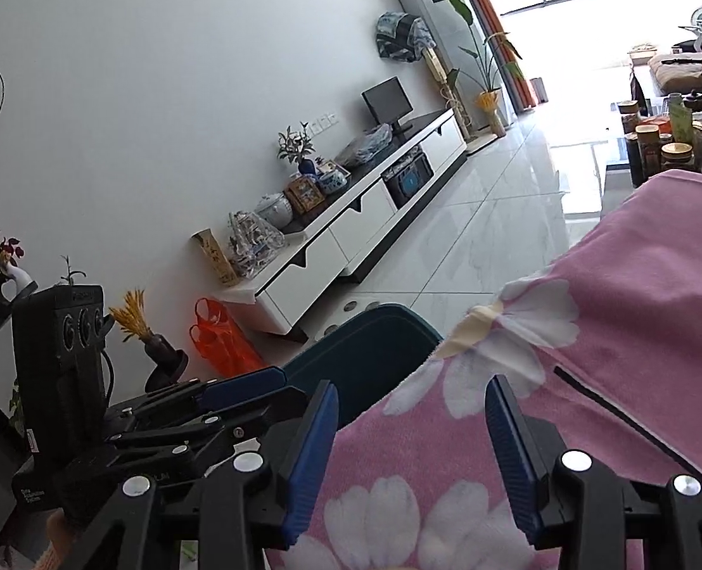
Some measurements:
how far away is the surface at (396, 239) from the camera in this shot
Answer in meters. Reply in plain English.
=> Estimated at 2.11 m.
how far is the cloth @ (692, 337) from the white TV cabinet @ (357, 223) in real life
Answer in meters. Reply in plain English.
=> It's about 1.81 m.
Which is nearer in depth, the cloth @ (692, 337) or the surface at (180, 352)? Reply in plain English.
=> I'd say the cloth @ (692, 337).
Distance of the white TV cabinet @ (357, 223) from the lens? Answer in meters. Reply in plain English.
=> It's 1.92 m away.
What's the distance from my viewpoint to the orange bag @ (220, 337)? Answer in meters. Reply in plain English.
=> 1.50 m.
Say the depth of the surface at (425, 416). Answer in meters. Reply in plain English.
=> I'd estimate 0.21 m.
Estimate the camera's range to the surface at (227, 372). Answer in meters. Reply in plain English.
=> Roughly 1.54 m from the viewpoint.
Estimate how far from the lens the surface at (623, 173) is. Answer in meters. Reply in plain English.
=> Around 0.93 m.
